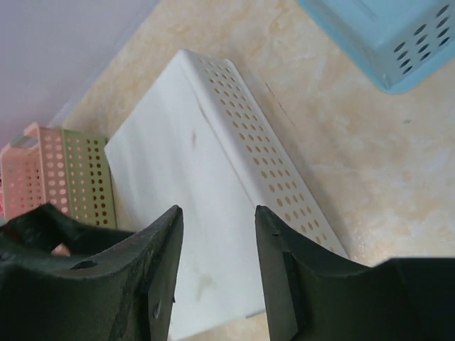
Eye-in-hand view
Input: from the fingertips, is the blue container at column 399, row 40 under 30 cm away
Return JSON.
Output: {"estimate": true}
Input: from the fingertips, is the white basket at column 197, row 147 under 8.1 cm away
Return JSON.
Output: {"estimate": false}
